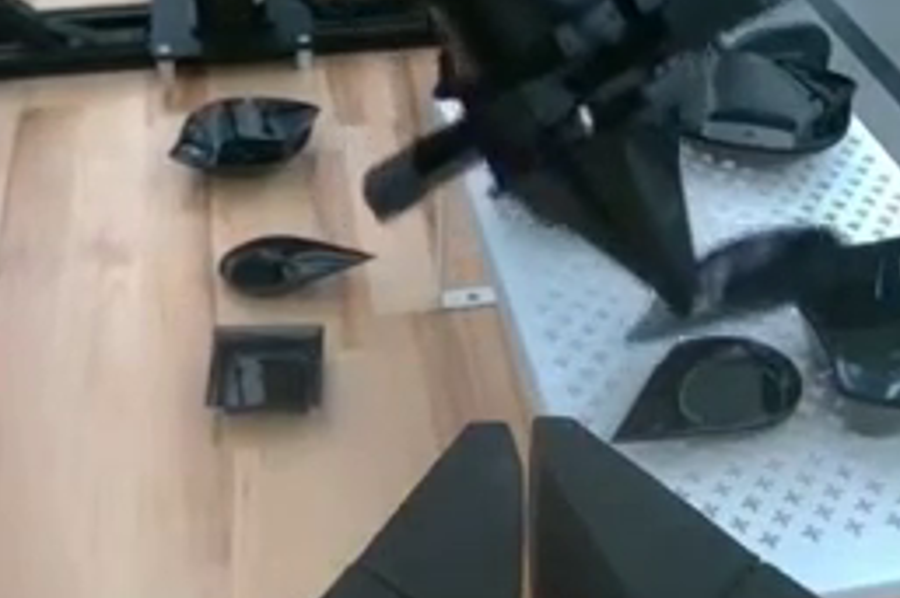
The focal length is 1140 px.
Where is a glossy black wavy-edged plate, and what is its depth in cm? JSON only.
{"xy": [243, 138], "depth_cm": 76.7}
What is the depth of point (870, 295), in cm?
44.9
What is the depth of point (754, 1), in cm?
33.8
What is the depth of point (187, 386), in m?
0.63
